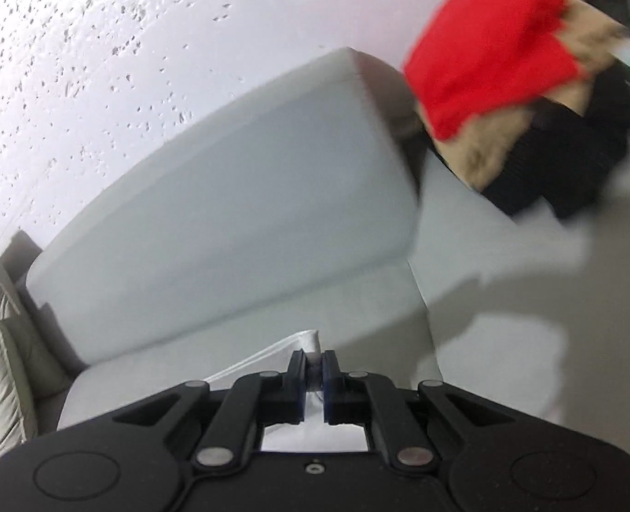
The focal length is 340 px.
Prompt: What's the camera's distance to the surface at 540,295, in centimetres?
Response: Roughly 19.5 cm from the viewpoint.

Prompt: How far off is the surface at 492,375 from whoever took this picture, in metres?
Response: Somewhere near 0.200 m.

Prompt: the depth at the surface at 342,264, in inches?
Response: About 15.9 in.

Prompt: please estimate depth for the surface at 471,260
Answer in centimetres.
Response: 26.1 cm, roughly.

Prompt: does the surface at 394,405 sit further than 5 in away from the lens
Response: No

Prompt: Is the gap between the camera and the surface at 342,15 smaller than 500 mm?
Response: Yes

